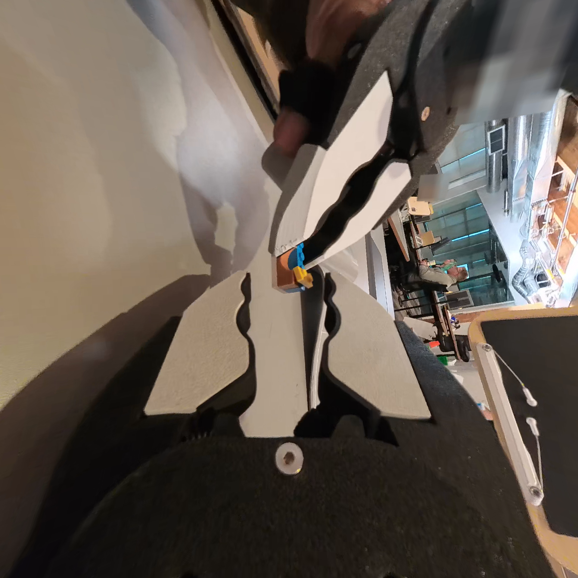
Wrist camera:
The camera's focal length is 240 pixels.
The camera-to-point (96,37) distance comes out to 14cm.
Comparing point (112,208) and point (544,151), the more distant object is point (544,151).
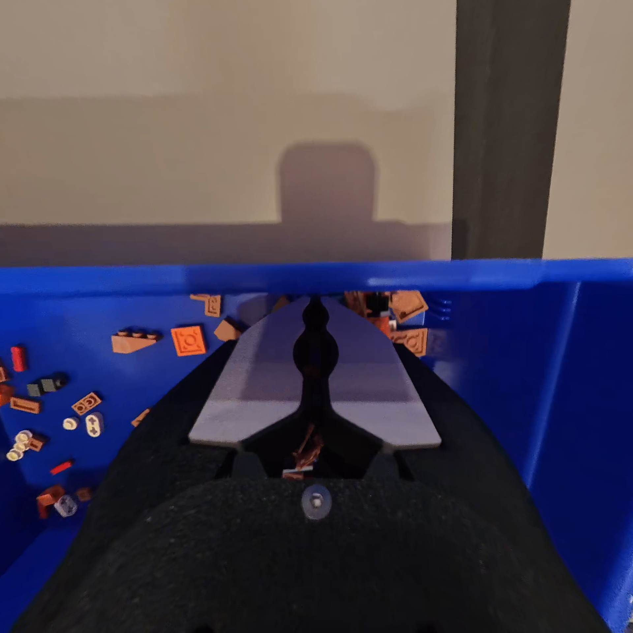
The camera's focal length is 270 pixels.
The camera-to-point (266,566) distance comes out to 4cm.
